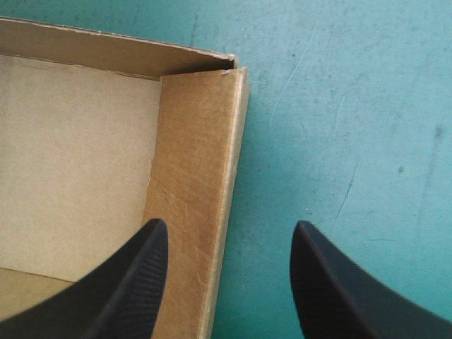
- How far should you strafe to line up with the brown box near 121,127? Use inches.
- 3.3 inches to the left
- What is the depth gap between the gripper fingertips and the brown box near 121,127, along the approach direction only? Use inches.
- 6.5 inches
